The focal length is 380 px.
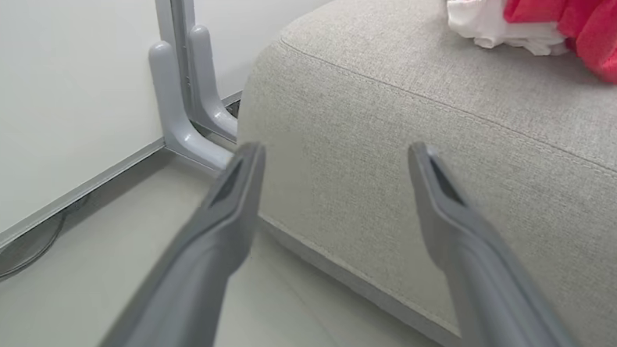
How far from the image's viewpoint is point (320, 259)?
0.480 m

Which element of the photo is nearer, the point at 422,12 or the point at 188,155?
the point at 422,12

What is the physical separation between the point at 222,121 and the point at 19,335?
1.326 ft

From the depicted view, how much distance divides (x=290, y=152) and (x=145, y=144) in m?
0.343

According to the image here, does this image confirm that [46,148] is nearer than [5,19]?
No

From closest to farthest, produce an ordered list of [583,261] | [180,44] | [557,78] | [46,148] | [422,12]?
1. [583,261]
2. [557,78]
3. [422,12]
4. [46,148]
5. [180,44]

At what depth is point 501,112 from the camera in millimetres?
282

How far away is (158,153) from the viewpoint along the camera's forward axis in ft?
2.475

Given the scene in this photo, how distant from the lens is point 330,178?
37.8 cm

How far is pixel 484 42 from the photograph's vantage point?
322 millimetres

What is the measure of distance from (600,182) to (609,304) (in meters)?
0.092

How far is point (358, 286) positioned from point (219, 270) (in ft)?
1.334

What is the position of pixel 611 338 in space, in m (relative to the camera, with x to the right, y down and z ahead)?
(0.228, 0.126, 0.275)

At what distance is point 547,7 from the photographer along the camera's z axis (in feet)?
0.851

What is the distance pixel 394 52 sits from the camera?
0.337 meters

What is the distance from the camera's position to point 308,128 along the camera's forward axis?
36.8 cm

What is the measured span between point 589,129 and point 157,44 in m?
0.550

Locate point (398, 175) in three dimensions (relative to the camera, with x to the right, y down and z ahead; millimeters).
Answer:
(78, 2, 327)

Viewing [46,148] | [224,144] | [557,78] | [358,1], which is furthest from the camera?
[224,144]

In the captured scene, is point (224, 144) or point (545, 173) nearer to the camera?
point (545, 173)

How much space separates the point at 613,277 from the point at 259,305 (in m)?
0.410

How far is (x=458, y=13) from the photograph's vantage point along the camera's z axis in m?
0.317

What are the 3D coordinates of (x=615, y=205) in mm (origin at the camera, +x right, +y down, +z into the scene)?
(211, 24, 243)
